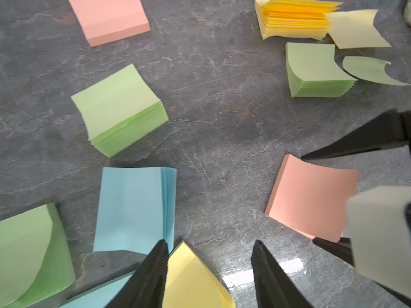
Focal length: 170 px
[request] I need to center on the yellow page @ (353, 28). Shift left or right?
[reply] right
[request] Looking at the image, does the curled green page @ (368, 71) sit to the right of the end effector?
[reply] yes
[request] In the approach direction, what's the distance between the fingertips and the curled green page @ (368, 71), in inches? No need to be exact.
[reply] 9in
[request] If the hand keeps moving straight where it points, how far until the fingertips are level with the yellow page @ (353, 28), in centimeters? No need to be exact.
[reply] 27cm
